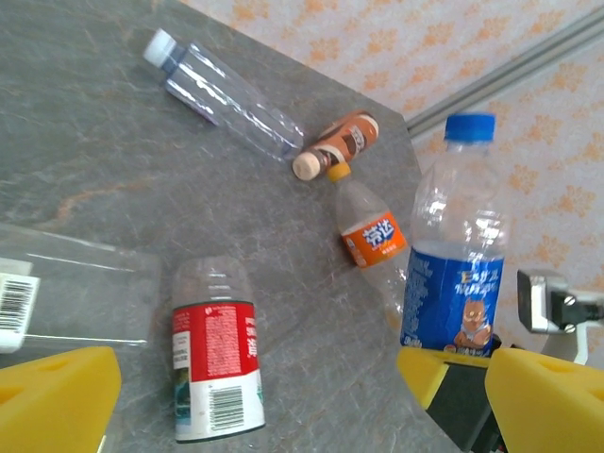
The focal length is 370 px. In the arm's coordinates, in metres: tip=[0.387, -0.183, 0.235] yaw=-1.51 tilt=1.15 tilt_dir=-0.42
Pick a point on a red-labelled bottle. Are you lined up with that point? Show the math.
Red-labelled bottle: at (215, 362)
Where the gripper would land, going straight down: (57, 402)
Offset right in the picture ≈ 0.078 m
Offset up in the picture ≈ 0.025 m
Picture right, in the arm's axes = (cos(yaw), sin(yaw)) = (cos(-1.51), sin(-1.51)) = (0.061, -0.998)
Picture up, in the arm's axes = (-sin(yaw), cos(yaw)) = (0.998, 0.061)
Move = offset right × picture right + offset up × picture up = 0.078 × (0.061, -0.998) + 0.025 × (0.998, 0.061) = (0.030, -0.076) m
Target = tip + move = (0.387, -0.183) + (0.030, -0.076) = (0.417, -0.259) m
Distance to move = √(0.030² + (-0.076)²) = 0.082 m
Lined up (within 0.02 m)? 0.082 ≥ 0.02, so no
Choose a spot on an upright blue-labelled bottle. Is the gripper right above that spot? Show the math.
Upright blue-labelled bottle: at (458, 274)
Where the gripper would land, going straight down: (57, 402)
Offset right in the picture ≈ 0.166 m
Offset up in the picture ≈ 0.074 m
Picture right, in the arm's axes = (cos(yaw), sin(yaw)) = (cos(-1.51), sin(-1.51)) = (0.061, -0.998)
Picture up, in the arm's axes = (-sin(yaw), cos(yaw)) = (0.998, 0.061)
Move = offset right × picture right + offset up × picture up = 0.166 × (0.061, -0.998) + 0.074 × (0.998, 0.061) = (0.084, -0.161) m
Target = tip + move = (0.387, -0.183) + (0.084, -0.161) = (0.471, -0.344) m
Distance to move = √(0.084² + (-0.161)²) = 0.182 m
Lined up (within 0.02 m)? 0.182 ≥ 0.02, so no
